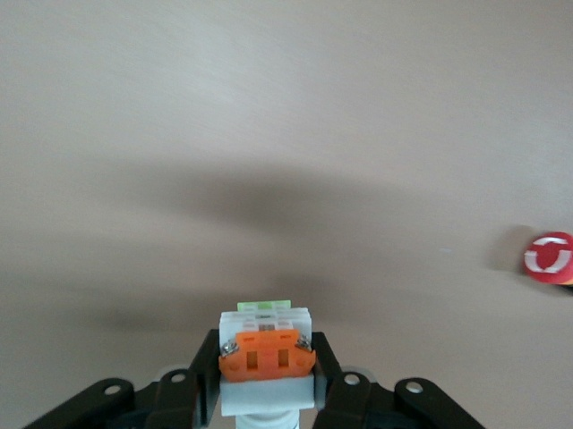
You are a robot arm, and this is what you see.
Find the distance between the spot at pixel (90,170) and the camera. 210 mm
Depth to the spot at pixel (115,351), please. 241 mm
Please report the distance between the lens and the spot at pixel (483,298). 262 mm
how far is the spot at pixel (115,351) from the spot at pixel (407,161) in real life 240 mm
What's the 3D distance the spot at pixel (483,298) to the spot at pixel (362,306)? 96 mm
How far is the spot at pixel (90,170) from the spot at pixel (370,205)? 179 mm
